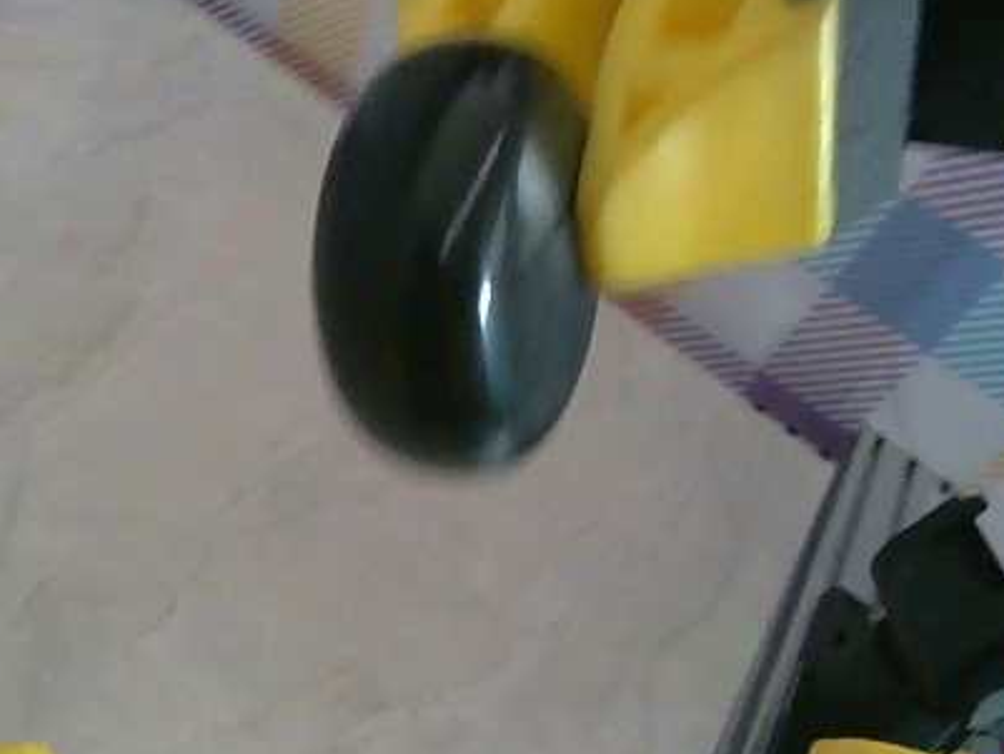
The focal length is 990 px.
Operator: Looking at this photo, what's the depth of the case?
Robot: Approximately 3.7 inches.
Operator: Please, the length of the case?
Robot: I make the case about 1.7 inches.
